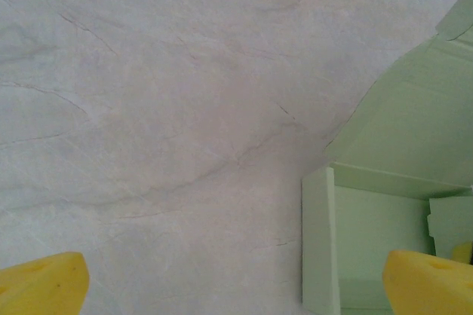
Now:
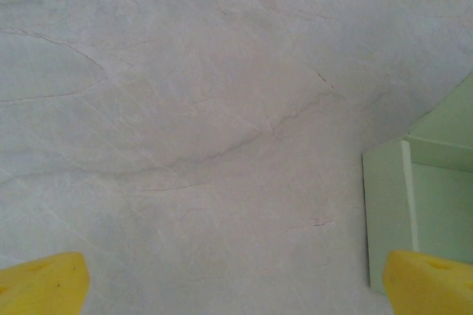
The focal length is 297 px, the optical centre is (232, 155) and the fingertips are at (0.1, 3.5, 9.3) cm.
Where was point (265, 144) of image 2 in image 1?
[231, 172]
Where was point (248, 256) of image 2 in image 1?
[215, 274]
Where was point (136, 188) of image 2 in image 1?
[114, 216]
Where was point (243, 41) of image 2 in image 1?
[211, 81]
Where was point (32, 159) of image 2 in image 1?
[22, 194]
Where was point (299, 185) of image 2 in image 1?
[263, 209]
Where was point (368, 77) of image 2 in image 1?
[328, 108]
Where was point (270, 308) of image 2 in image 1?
out of view
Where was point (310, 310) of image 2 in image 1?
out of view
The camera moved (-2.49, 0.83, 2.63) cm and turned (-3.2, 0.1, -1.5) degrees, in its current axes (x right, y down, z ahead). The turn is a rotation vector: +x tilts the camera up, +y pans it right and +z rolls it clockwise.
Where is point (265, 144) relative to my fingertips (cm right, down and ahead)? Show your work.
In image 1: (231, 172)
Lens distortion: small
Without the rotation = (231, 172) rotated by (3.2, -0.1, 1.5) degrees = (230, 155)
Shift in x = 230 - 265 = -35 px
Pixels from centre = 230 - 232 = -2 px
Depth = (focal length * move right - pixels from centre * move ahead) / shift = (297 * (-2.49) - (-2) * 2.63) / (-35) = (-739.53 - (-5.26)) / (-35) = -734.27 / (-35) = 21.0 cm
Right of the camera = (x - centre x) * depth / focal length = (265 - 232) * 21.0 / 297 = 2.3 cm
Down from the camera = (y - centre y) * depth / focal length = (144 - 155) * 21.0 / 297 = -0.8 cm
From the fingertips = (right, down, depth) - fingertips = (2.3, -0.8, 21.0) - (0.1, 3.5, 9.3) = (2.2, -4.3, 11.7) cm
Would closing now pinch that exact spot? no
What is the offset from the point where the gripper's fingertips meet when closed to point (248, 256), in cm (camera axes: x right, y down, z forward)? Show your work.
In image 1: (215, 274)
Lens distortion: small
Without the rotation = (215, 274) rotated by (3.2, -0.1, 1.5) degrees = (212, 255)
Shift in x = 212 - 248 = -36 px
Pixels from centre = 212 - 232 = -20 px
Depth = (focal length * move right - pixels from centre * move ahead) / shift = (297 * (-2.49) - (-20) * 2.63) / (-36) = (-739.53 - (-52.6)) / (-36) = -686.93 / (-36) = 19.1 cm
Right of the camera = (x - centre x) * depth / focal length = (248 - 232) * 19.1 / 297 = 1.0 cm
Down from the camera = (y - centre y) * depth / focal length = (256 - 155) * 19.1 / 297 = 6.5 cm
From the fingertips = (right, down, depth) - fingertips = (1.0, 6.5, 19.1) - (0.1, 3.5, 9.3) = (0.9, 3.0, 9.8) cm
Would closing now pinch that exact spot? no
